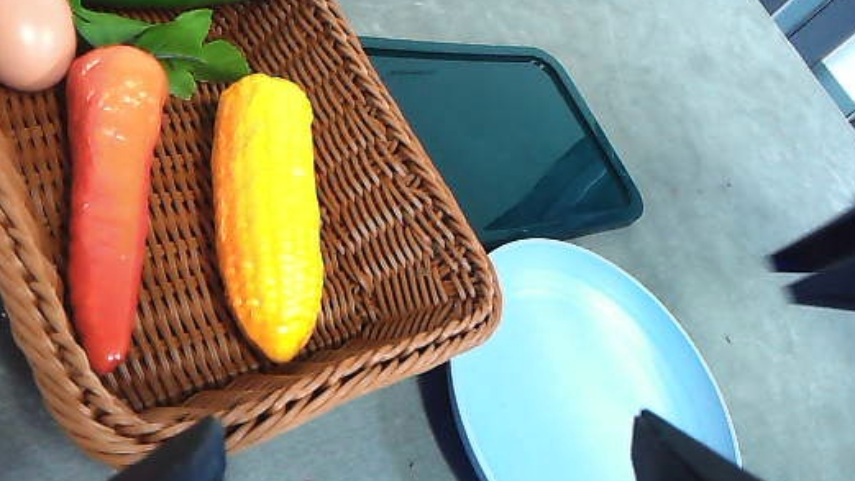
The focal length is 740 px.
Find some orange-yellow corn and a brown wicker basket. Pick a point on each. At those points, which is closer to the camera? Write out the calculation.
Orange-yellow corn: at (266, 212), depth: about 30.9 cm
Brown wicker basket: at (412, 299), depth: about 35.8 cm
Compare the depths: 30.9 < 35.8
Closer to the camera: orange-yellow corn
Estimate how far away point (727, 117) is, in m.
0.760
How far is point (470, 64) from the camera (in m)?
0.552
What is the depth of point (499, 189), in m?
0.491
